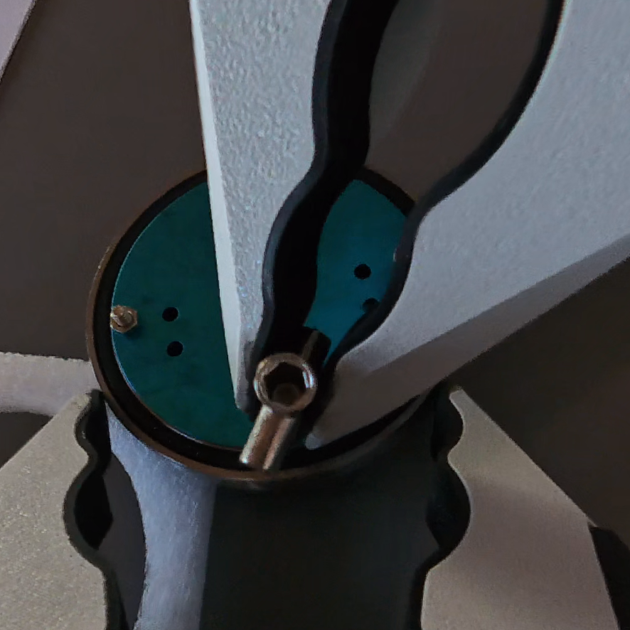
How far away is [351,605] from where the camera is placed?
0.128m

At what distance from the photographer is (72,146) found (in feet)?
0.706

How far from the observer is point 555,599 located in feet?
0.238

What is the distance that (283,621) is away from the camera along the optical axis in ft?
0.416

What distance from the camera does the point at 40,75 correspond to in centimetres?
23.5

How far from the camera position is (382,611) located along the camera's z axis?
12.7cm
